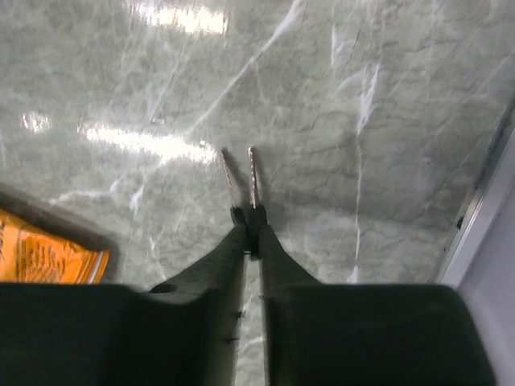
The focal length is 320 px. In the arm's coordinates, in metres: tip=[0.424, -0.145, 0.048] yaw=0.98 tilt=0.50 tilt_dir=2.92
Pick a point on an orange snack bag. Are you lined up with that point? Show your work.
Orange snack bag: at (35, 256)
Where the gripper would land: (266, 200)
Gap right in the image ≈ -0.153 m
Gap up in the image ≈ -0.046 m
Image right, in the arm's axes = (cos(yaw), sin(yaw)) = (cos(0.98), sin(0.98)) = (0.557, 0.830)
Image up, in the arm's axes = (-sin(yaw), cos(yaw)) = (-0.830, 0.557)
Move = gap right * image right + gap up * image up = -0.153 * (0.557, 0.830) + (-0.046) * (-0.830, 0.557) = (-0.047, -0.153) m
New position = tip + move = (0.424, -0.145) + (-0.047, -0.153) = (0.377, -0.298) m
Length of the move = sqrt((-0.047)^2 + (-0.153)^2) = 0.160 m
Lined up (within 0.02 m)? 0.160 >= 0.02, so no
